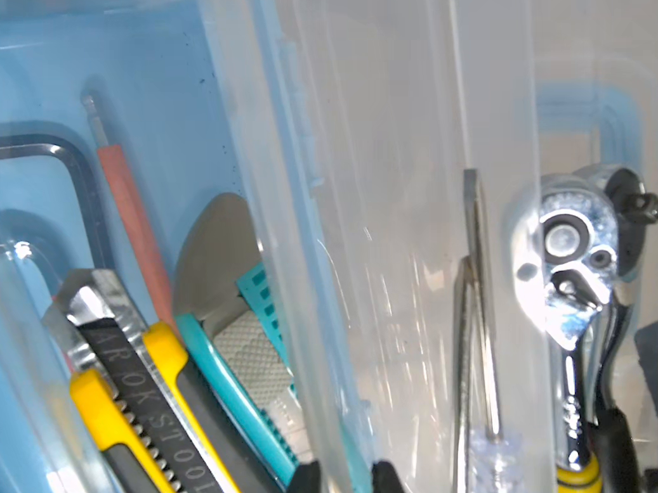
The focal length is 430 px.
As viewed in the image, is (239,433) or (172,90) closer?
(239,433)

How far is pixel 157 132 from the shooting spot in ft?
0.661

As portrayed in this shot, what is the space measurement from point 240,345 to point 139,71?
137 millimetres

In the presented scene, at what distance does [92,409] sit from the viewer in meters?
0.112

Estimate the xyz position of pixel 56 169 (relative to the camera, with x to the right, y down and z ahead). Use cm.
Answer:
(-11.5, -3.1, 18.7)

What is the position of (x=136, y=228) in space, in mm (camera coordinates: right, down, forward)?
(-89, -8, 203)

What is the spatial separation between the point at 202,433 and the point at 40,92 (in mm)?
148

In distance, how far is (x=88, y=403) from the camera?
111 millimetres

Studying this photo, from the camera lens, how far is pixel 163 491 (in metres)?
0.119

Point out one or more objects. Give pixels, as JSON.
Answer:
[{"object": "clear tray", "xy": [280, 174]}]

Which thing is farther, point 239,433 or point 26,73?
point 26,73

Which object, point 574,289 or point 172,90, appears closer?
point 574,289

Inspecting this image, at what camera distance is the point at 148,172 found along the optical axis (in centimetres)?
20.3

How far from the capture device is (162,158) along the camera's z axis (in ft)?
0.670

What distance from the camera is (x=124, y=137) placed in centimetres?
19.6

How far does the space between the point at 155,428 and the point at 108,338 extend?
0.085 ft

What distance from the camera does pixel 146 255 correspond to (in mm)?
207

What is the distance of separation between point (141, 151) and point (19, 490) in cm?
15.4
